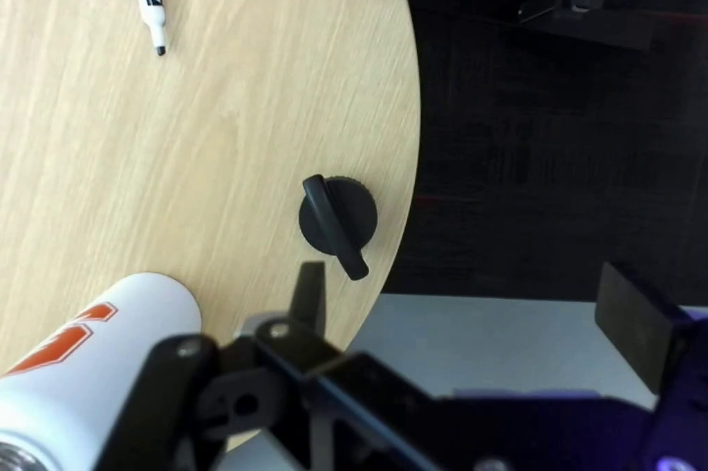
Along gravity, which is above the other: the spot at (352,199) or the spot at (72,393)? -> the spot at (72,393)
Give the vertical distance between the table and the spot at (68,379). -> 17.0 cm
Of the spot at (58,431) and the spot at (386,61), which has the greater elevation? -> the spot at (58,431)
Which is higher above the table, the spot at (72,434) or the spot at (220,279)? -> the spot at (72,434)
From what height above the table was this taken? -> 44.4 cm
